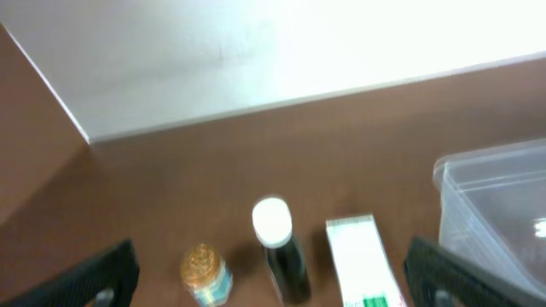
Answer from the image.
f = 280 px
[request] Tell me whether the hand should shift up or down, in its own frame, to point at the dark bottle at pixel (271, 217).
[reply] down
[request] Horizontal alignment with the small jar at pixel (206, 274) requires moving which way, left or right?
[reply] left
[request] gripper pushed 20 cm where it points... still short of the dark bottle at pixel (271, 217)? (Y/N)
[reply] N
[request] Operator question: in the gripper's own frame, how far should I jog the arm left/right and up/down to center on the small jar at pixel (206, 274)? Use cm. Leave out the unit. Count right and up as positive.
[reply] -6.4, -14.5
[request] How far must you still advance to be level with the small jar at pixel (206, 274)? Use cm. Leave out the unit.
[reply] 11.4
